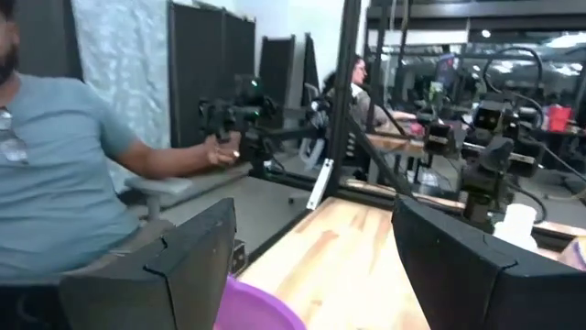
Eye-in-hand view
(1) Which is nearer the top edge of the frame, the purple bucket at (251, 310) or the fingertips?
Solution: the fingertips
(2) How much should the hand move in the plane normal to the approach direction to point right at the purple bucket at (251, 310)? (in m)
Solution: 0.045 metres left / 0.150 metres down
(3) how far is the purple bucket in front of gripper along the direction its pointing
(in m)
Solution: 0.097 metres
